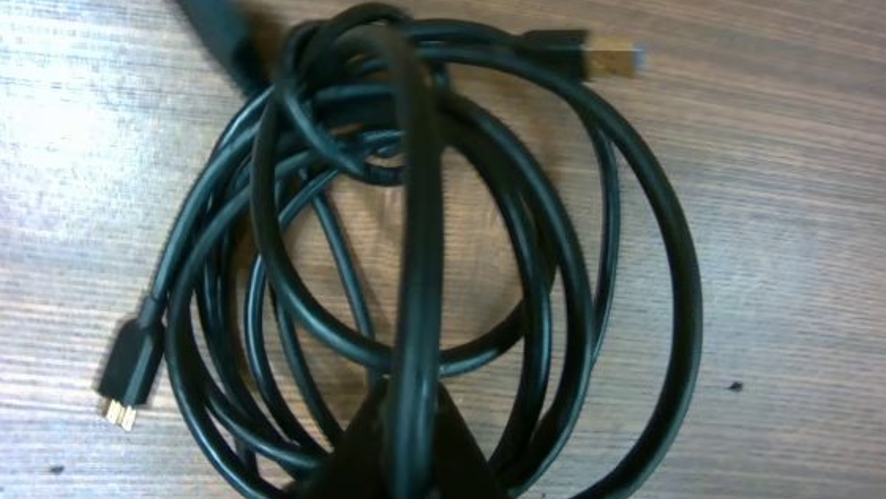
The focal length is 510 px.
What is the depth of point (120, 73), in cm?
15.6
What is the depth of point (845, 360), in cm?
21.0
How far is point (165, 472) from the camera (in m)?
0.17
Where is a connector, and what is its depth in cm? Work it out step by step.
Position in the image: (123, 384)
Edges: (110, 354), (157, 371)
Apparent size = √((157 − 110)² + (371 − 354)²) = 50 px
Real size ≈ 1.3 cm
Distance from the camera = focal length × real size ÷ apparent size = 510 × 1.3 ÷ 50 = 13.3 cm
